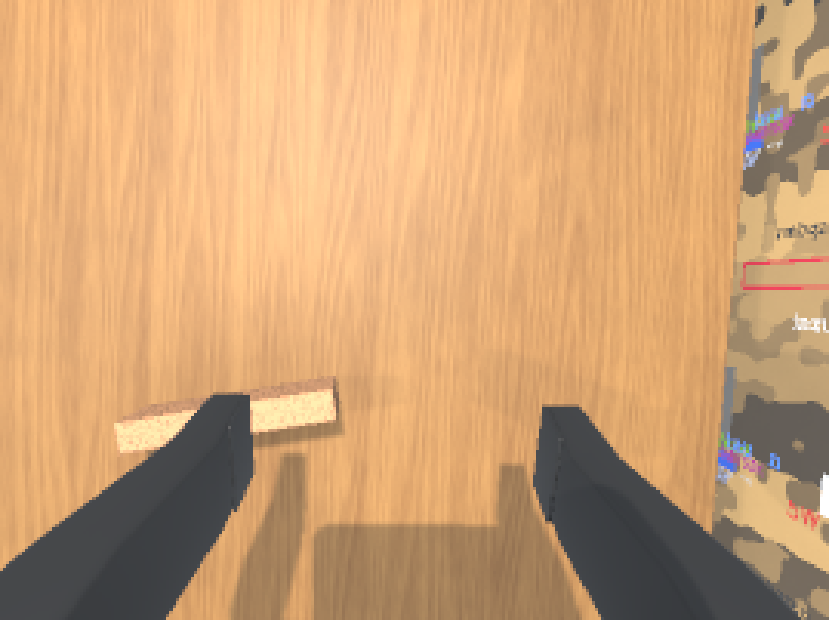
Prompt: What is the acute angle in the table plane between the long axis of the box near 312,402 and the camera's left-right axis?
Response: 8 deg

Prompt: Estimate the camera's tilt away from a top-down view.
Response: 6 deg

